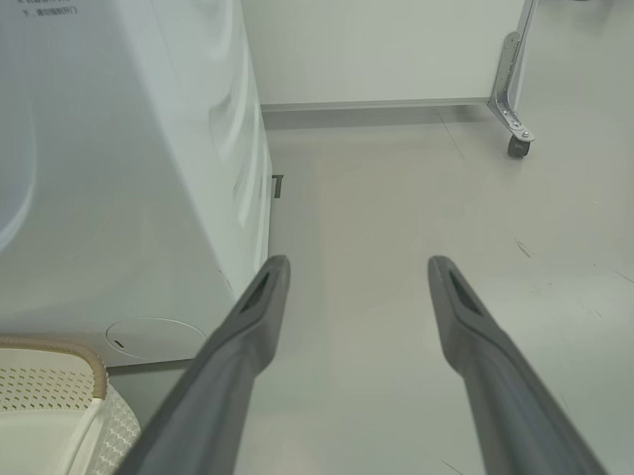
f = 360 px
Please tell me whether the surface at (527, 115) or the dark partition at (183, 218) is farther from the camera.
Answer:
No dark partition in this image
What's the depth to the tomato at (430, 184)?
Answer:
Not visible
